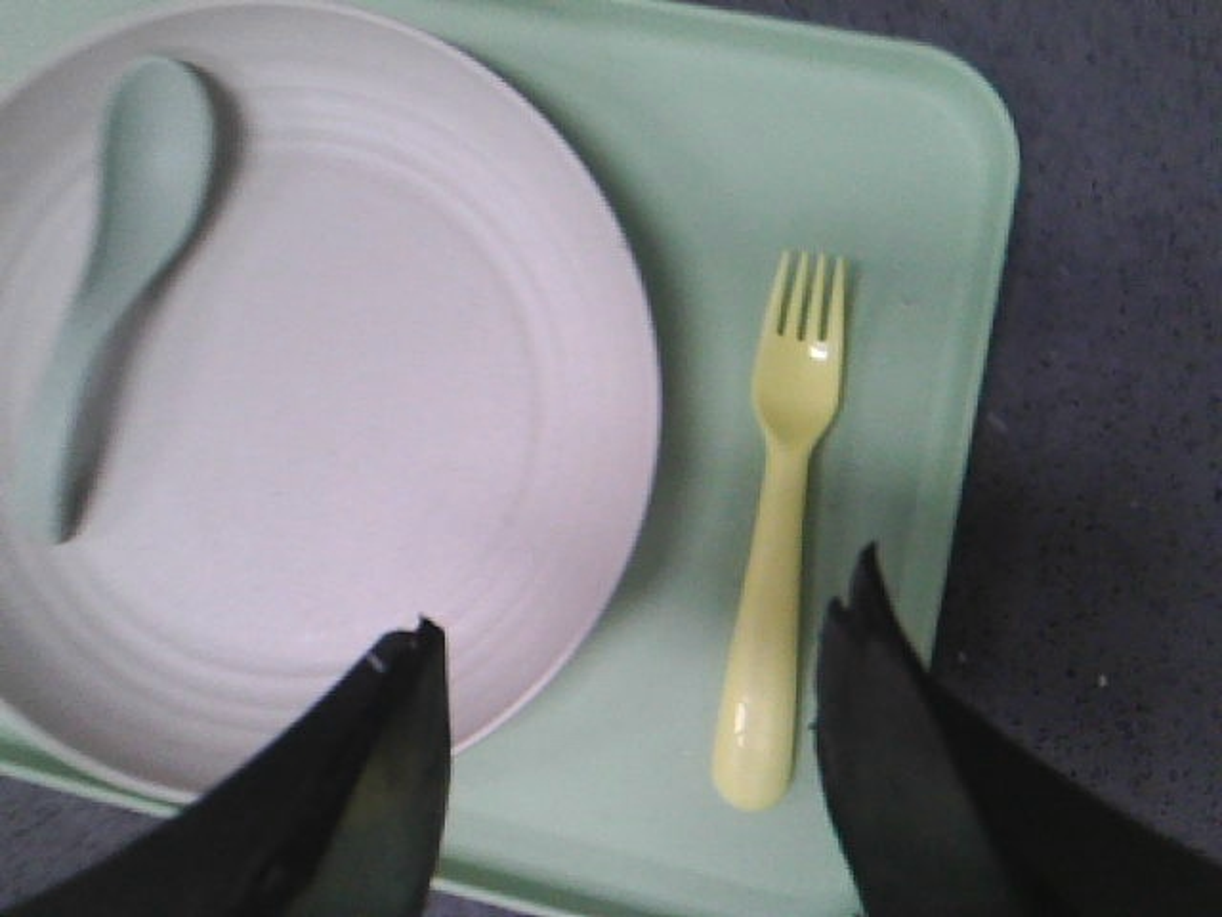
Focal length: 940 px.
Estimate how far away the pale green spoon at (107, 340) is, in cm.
28.2
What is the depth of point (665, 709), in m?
0.278
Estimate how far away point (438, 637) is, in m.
0.116
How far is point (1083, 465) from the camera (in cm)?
27.8
